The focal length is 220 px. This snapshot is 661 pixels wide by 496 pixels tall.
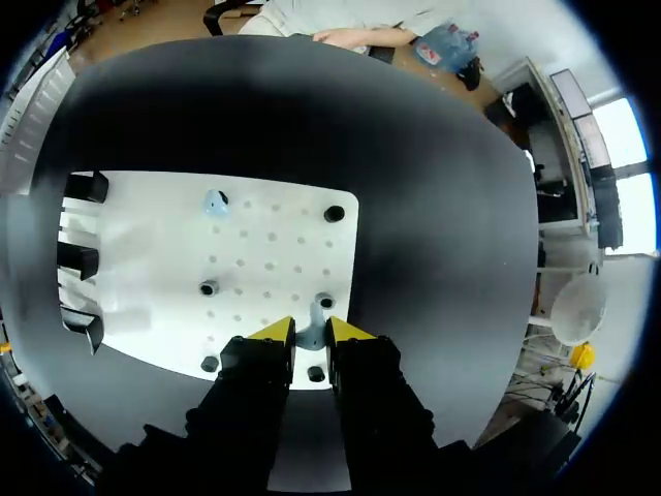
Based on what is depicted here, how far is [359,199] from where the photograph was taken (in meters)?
0.17

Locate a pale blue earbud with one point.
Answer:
(308,339)

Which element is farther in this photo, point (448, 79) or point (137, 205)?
point (448, 79)

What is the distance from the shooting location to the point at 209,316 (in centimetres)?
13.6

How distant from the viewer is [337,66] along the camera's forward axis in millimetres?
174

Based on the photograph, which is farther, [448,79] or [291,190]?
[448,79]

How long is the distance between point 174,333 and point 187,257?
0.06 m

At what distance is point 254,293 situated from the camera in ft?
0.47

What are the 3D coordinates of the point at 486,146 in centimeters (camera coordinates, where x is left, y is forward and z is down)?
(-23.7, 21.8, -13.4)

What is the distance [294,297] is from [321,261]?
0.03 metres

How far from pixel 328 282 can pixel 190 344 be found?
0.386 ft

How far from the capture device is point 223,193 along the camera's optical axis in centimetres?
13.8

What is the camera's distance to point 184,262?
134mm

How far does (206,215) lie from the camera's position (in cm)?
13.9

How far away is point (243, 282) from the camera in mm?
143

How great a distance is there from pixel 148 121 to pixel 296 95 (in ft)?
0.47

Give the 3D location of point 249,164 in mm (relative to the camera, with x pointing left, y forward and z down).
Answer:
(52, 153, -58)

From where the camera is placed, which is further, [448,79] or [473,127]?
[448,79]
